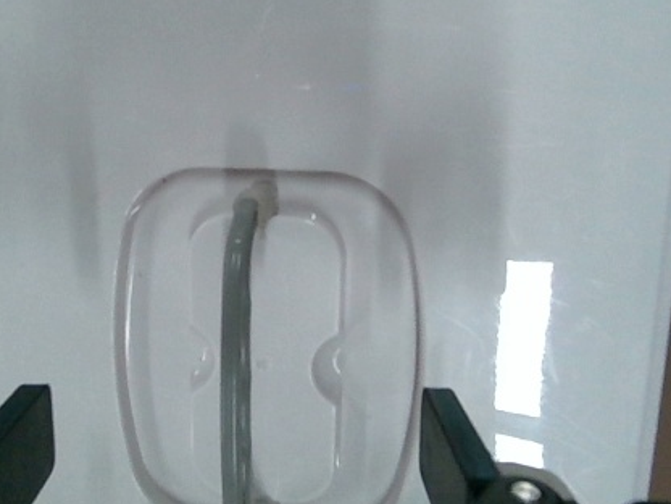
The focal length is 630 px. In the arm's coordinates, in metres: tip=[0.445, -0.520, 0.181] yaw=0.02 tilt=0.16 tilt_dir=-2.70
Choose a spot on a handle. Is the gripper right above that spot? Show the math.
Handle: pixel (239, 357)
Where the gripper would land: (243, 405)
Error right in the image ~ -0.001 m
Error up in the image ~ 0.013 m
Image right, in the arm's axes = (cos(yaw), sin(yaw)) = (cos(0.02), sin(0.02)) = (1.000, 0.020)
Image up, in the arm's axes = (-sin(yaw), cos(yaw)) = (-0.020, 1.000)
Move = error right * image right + error up * image up = -0.001 * (1.000, 0.020) + 0.013 * (-0.020, 1.000) = (-0.001, 0.013) m
Goal = tip + move = (0.445, -0.520) + (-0.001, 0.013) = (0.444, -0.507) m
Distance to move = sqrt((-0.001)**2 + 0.013**2) = 0.013 m
Lined up (within 0.02 m)? 0.013 < 0.02, so yes
